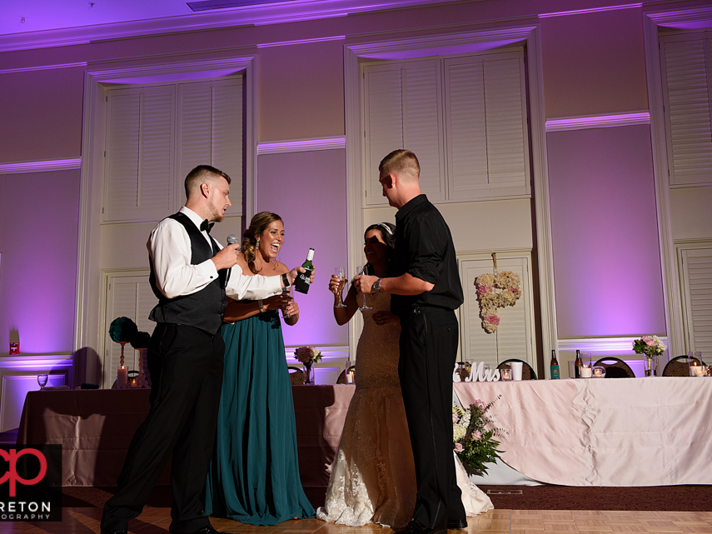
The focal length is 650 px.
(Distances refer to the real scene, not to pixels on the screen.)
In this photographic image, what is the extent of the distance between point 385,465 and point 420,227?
125 cm

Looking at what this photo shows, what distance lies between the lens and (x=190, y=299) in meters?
2.72

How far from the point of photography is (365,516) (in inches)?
124

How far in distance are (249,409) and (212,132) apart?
5.23 m

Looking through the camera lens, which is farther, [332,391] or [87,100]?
[87,100]

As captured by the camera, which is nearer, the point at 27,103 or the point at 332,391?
the point at 332,391

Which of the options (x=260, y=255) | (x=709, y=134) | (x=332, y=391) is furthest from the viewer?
(x=709, y=134)

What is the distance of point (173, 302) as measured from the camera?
2.70m

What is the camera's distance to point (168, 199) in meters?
7.82

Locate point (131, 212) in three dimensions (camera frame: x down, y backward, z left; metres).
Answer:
(-0.66, -7.88, 2.73)

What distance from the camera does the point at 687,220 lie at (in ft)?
22.3

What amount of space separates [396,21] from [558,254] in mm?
3231

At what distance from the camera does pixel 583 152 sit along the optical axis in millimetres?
6873

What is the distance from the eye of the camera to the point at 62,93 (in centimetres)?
803

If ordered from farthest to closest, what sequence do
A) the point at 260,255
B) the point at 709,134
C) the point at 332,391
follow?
the point at 709,134
the point at 332,391
the point at 260,255

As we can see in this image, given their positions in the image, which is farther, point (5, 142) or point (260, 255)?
point (5, 142)

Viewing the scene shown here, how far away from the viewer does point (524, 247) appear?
702 cm

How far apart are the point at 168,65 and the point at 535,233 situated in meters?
4.79

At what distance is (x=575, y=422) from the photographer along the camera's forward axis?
14.0 ft

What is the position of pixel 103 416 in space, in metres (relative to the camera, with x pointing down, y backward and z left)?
(1.10, -4.75, 1.85)

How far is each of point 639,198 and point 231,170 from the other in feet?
15.0

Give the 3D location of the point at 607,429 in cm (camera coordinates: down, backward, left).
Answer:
(106, -421, -165)

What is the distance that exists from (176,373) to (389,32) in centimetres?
580
